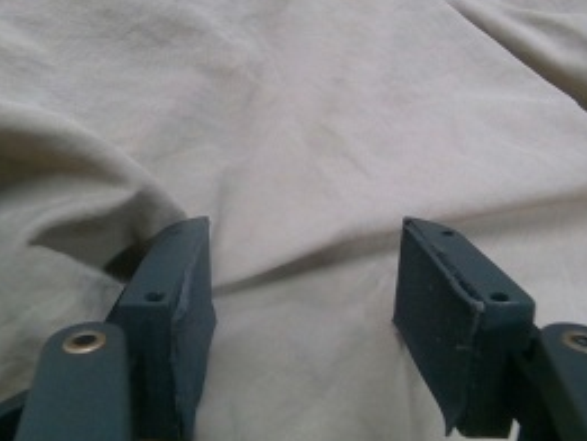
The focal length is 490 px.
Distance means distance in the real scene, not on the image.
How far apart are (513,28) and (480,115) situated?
0.06 metres

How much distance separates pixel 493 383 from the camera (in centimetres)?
7.5

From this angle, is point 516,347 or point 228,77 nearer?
point 516,347

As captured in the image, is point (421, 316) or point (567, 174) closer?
point (421, 316)

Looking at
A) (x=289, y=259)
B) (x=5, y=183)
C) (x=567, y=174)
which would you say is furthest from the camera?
(x=567, y=174)

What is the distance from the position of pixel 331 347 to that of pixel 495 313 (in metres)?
0.04

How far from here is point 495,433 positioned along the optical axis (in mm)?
77

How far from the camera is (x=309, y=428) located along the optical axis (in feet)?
0.30

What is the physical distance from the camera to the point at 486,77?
0.628ft

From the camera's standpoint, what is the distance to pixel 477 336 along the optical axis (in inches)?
2.87

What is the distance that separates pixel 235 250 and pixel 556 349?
0.06m

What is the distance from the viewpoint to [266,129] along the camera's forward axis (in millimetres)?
140

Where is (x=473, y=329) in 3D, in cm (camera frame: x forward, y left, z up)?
(7.3, -2.6, -1.6)

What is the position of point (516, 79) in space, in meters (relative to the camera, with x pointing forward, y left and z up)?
(0.196, -0.086, 0.054)

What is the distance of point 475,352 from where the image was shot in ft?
0.24

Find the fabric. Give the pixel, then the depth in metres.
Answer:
[289, 102], 0.153 metres

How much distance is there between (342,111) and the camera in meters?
0.16

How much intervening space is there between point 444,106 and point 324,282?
0.09 metres
